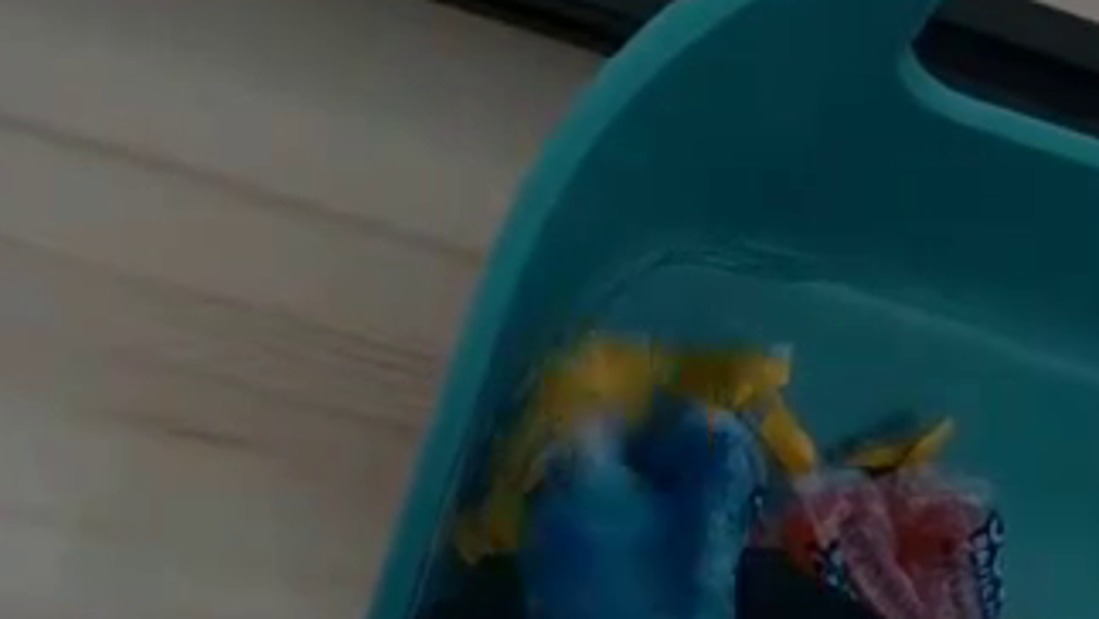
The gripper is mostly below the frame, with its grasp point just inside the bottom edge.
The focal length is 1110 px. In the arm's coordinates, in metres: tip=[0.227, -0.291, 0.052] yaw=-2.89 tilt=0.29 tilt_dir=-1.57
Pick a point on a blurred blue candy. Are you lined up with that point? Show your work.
Blurred blue candy: pixel (600, 552)
Going straight down, the gripper lands at: (562, 528)
Offset right in the image ~ 0.004 m
Offset up in the image ~ -0.003 m
Image right, in the arm's axes = (cos(yaw), sin(yaw)) = (cos(-2.89), sin(-2.89)) = (-0.969, -0.249)
Image up, in the arm's axes = (-sin(yaw), cos(yaw)) = (0.249, -0.969)
Move = offset right * image right + offset up * image up = 0.004 * (-0.969, -0.249) + (-0.003) * (0.249, -0.969) = (-0.005, 0.002) m
Target = tip + move = (0.227, -0.291) + (-0.005, 0.002) = (0.222, -0.289) m
Distance to move = sqrt((-0.005)**2 + 0.002**2) = 0.005 m
Lined up (within 0.02 m)? 0.005 < 0.02, so yes
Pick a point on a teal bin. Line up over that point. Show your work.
Teal bin: pixel (763, 59)
Going straight down, the gripper lands at: (562, 528)
Offset right in the image ~ 0.013 m
Offset up in the image ~ 0.050 m
Image right, in the arm's axes = (cos(yaw), sin(yaw)) = (cos(-2.89), sin(-2.89)) = (-0.969, -0.249)
Image up, in the arm's axes = (-sin(yaw), cos(yaw)) = (0.249, -0.969)
Move = offset right * image right + offset up * image up = 0.013 * (-0.969, -0.249) + 0.050 * (0.249, -0.969) = (0.000, -0.052) m
Target = tip + move = (0.227, -0.291) + (0.000, -0.052) = (0.227, -0.343) m
Distance to move = sqrt(0.000**2 + (-0.052)**2) = 0.052 m
Lined up already (within 0.02 m)? 0.052 >= 0.02, so no
